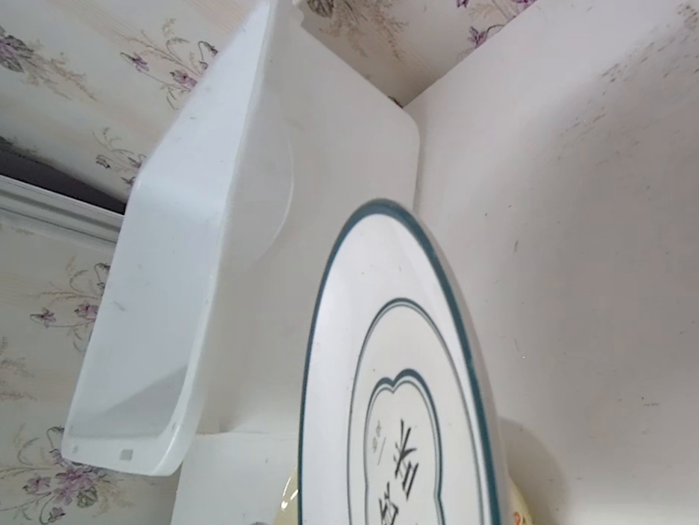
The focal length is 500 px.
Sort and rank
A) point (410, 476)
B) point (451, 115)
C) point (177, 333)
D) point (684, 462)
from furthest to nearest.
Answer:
point (177, 333), point (451, 115), point (684, 462), point (410, 476)

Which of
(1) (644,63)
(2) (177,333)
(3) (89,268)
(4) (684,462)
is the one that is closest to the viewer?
(4) (684,462)

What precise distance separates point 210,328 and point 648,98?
0.887 ft

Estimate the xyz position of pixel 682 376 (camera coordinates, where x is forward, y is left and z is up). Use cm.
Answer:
(19.4, -15.0, -4.8)

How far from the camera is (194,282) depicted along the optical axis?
71.6cm

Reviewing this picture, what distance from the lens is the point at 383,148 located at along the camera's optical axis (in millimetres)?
420

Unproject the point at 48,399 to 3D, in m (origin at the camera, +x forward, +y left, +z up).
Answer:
(0.799, 0.375, -0.175)

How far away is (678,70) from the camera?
0.805ft

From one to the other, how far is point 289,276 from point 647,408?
0.738 feet

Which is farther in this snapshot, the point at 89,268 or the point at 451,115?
the point at 89,268

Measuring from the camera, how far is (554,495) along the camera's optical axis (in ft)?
0.775

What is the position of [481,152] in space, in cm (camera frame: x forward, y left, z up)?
(37.9, -10.2, 7.9)

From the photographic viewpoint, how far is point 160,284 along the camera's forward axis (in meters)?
0.697

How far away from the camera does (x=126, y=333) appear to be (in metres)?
0.666

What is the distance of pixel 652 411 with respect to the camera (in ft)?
0.664

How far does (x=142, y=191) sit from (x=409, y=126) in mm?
389

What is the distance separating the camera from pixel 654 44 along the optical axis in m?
0.265

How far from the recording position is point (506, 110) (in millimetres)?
368

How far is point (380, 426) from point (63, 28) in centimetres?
59.3

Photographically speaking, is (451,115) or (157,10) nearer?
(451,115)

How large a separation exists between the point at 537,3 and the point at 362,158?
17.4cm

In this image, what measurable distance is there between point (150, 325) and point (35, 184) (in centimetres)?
31.4

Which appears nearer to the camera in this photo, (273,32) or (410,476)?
(410,476)
